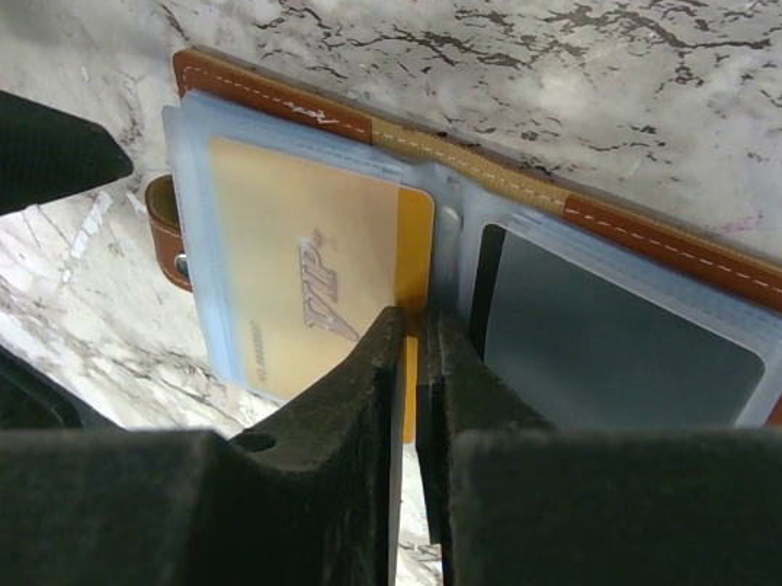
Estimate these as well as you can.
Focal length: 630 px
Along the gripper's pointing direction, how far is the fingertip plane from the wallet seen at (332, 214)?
The wallet is 13 mm ahead.

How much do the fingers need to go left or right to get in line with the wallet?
That's 18 mm to the left.

